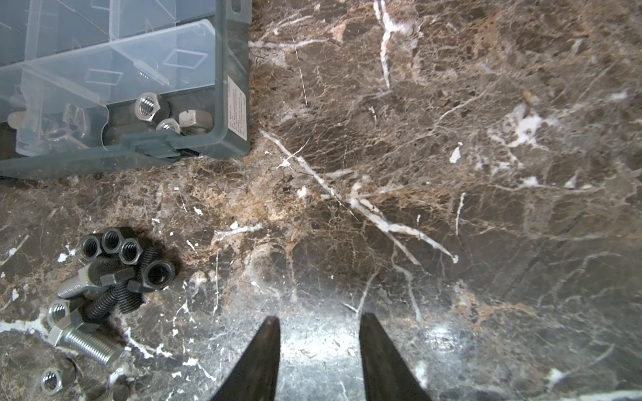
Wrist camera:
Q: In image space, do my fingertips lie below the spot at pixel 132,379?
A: no
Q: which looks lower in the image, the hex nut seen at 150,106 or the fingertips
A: the fingertips
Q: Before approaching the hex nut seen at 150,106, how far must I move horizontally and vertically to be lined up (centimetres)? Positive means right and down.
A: (-14.9, -6.5)
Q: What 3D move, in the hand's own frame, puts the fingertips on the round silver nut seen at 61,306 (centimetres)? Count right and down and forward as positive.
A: (-22.5, 8.1, 7.7)
